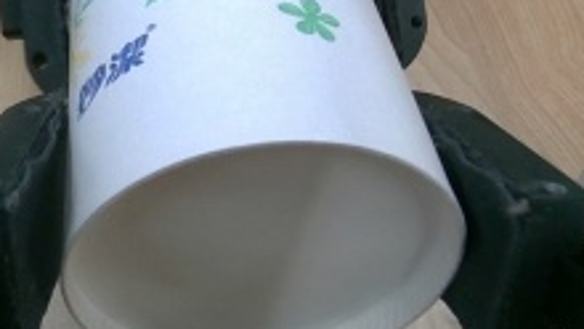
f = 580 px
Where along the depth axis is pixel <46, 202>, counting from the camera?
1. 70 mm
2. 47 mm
1
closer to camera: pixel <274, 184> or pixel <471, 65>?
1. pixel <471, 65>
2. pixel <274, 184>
2
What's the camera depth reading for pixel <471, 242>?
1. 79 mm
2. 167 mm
1
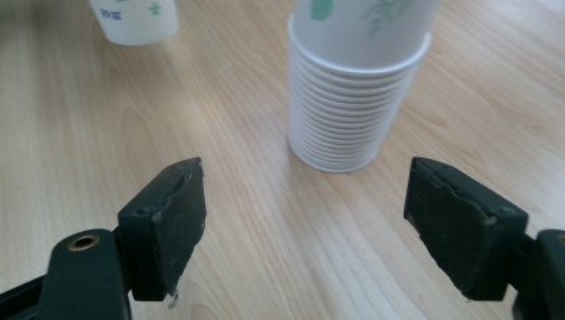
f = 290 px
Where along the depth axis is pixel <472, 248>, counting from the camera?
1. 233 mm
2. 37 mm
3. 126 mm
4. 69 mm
4
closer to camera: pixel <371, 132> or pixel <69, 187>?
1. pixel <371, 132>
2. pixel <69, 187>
1
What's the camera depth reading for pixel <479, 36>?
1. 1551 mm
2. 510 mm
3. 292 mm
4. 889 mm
3
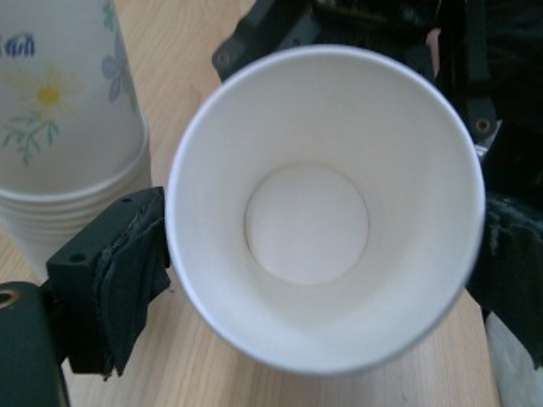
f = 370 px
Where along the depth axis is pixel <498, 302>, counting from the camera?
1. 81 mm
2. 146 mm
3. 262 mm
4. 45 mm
1
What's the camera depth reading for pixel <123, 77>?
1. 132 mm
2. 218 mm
1
